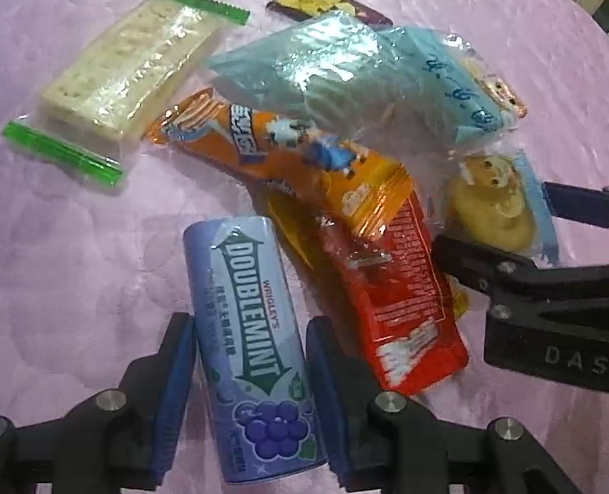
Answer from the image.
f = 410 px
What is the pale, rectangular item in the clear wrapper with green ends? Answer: It appears to be a cracker or biscuit in a sealed wrapper.
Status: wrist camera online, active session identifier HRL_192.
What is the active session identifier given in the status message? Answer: The active session identifier is HRL_192.
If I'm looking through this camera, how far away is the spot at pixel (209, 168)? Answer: 15.9 cm
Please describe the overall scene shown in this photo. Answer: Several wrapped snacks and a cylindrical container lie on a pinkish surface. Black gripper fingers reach in from the bottom edge, and another black mechanical part is visible on the right.
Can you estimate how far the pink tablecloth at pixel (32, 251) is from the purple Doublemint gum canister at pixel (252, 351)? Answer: 9.7 cm
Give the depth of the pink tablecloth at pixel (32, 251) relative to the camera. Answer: 12.4 cm
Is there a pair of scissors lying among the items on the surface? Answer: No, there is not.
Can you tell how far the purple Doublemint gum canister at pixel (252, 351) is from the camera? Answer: 8.9 cm
